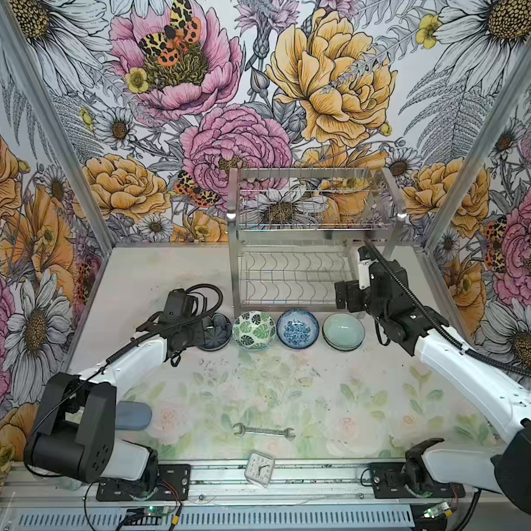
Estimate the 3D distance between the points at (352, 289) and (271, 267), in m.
0.405
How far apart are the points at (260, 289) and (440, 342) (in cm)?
59.6
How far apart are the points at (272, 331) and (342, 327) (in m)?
0.203
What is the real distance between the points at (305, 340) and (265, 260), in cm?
30.9
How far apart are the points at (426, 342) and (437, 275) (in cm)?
78.5
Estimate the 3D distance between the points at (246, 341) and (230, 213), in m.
0.384
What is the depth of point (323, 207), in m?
1.150
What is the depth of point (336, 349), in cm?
90.4
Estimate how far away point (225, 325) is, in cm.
95.9
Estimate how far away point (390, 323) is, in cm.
60.1
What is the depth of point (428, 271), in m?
1.192
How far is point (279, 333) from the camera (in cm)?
93.9
